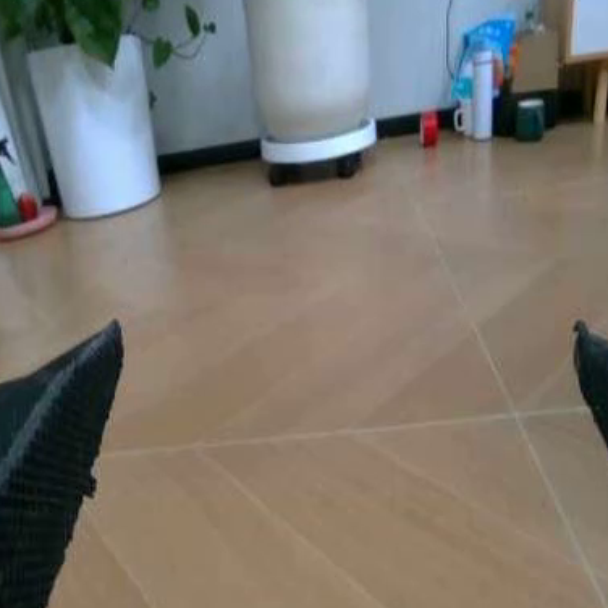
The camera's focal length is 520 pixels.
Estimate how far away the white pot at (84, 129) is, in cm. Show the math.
Physical span ~ 33.9 cm
Opposite edges: (45, 136), (149, 120)
Apparent span = sqrt((149 - 45)**2 + (136 - 120)**2) = 105 px
Depth = focal length * physical span / apparent span = 520 * 33.9 / 105 = 167.9 cm
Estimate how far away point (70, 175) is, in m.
1.735
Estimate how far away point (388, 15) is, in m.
1.988
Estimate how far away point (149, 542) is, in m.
0.570
